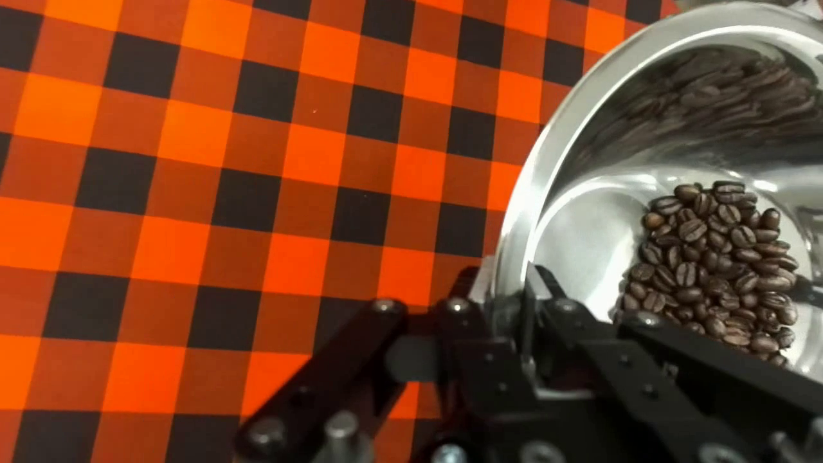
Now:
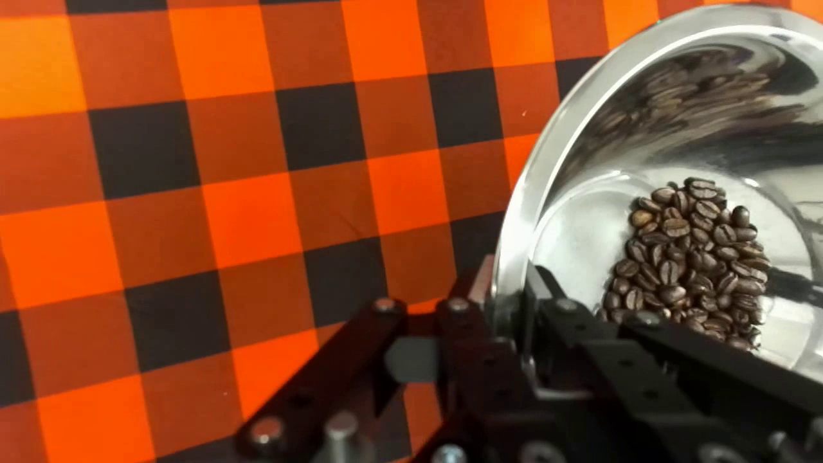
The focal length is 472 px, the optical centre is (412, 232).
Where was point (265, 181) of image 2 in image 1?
[82, 90]
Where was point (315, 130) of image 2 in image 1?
[137, 69]
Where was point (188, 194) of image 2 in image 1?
[17, 80]
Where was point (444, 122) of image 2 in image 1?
[246, 97]
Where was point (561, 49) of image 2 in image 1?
[362, 78]
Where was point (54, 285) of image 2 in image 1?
out of view
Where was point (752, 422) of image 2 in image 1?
on the gripper
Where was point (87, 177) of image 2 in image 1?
out of view
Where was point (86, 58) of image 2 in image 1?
out of view
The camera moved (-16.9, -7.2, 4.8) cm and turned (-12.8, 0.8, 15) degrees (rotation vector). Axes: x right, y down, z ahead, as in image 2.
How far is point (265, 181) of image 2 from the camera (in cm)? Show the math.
In image 1: (82, 90)
Lens distortion: small
With the camera's turn undone = (82, 90) rotated by (12.8, -0.8, -15) degrees = (4, 68)
Disparity in x = 4 - 265 = -261 px
Pixels from centre = 4 - 412 = -408 px
Depth = (focal length × move right - pixels from centre × move ahead) / disparity = (472 × (-16.9) - (-408) × 4.8) / (-261) = (-7976.8 - (-1958.4)) / (-261) = -6018.4 / (-261) = 23.1 cm
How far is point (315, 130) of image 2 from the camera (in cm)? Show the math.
In image 1: (137, 69)
Lens distortion: small
With the camera's turn undone = (137, 69) rotated by (12.8, -0.8, -15) degrees = (51, 28)
Disparity in x = 51 - 315 = -264 px
Pixels from centre = 51 - 412 = -361 px
Depth = (focal length × move right - pixels from centre × move ahead) / disparity = (472 × (-16.9) - (-361) × 4.8) / (-264) = (-7976.8 - (-1732.8)) / (-264) = -6244 / (-264) = 23.7 cm
